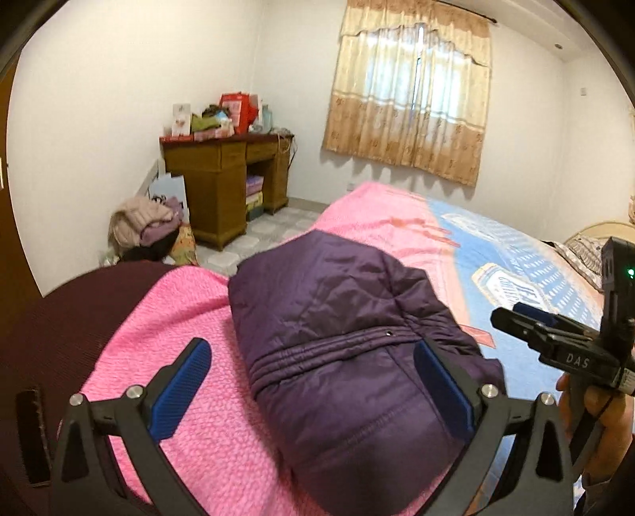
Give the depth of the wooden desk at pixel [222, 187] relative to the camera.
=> 1432 mm, roughly.
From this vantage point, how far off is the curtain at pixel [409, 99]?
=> About 1581 mm.
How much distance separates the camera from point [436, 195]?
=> The depth is 1936 mm.
